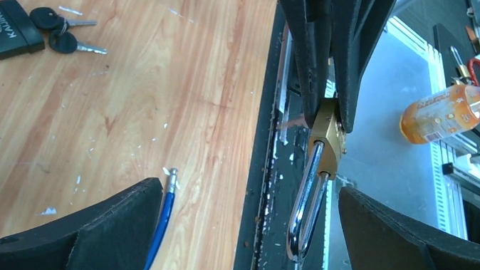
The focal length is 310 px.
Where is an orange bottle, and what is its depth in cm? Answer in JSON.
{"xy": [445, 114], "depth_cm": 62.8}
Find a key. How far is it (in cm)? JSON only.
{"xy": [63, 43], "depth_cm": 36.5}
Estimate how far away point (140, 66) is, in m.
0.42
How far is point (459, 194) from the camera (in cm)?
78.5
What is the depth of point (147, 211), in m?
0.13
